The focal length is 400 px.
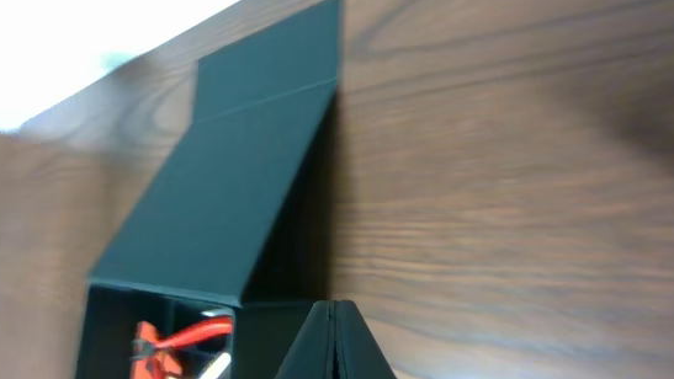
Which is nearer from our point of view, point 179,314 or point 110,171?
point 179,314

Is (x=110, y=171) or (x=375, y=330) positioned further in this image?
(x=110, y=171)

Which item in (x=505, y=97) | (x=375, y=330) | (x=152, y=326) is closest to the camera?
(x=505, y=97)

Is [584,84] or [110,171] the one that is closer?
[584,84]

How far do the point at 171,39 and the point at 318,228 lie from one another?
1.123ft

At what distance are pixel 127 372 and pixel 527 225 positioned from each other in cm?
34.0

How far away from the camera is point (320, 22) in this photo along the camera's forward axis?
0.324 metres

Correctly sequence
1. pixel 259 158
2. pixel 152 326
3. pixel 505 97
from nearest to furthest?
pixel 505 97 → pixel 259 158 → pixel 152 326

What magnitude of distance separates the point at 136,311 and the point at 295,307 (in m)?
0.185

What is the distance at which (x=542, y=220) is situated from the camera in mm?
204

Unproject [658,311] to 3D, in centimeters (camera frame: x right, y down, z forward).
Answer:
(13.7, 5.2, 17.1)

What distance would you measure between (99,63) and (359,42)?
454 mm

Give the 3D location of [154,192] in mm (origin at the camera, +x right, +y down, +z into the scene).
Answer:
(-165, 3, 359)

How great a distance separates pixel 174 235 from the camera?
29.3cm

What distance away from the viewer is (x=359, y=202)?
27.5 centimetres

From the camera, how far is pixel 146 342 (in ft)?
1.088

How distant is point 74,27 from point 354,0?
375 millimetres

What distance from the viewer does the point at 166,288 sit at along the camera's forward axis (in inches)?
10.15

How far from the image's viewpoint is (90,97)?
2.030 feet

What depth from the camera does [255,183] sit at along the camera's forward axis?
27.3 cm

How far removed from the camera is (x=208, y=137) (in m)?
0.372

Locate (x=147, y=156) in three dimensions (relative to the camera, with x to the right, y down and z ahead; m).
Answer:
(-0.225, -0.039, 0.470)

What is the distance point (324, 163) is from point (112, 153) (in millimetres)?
374
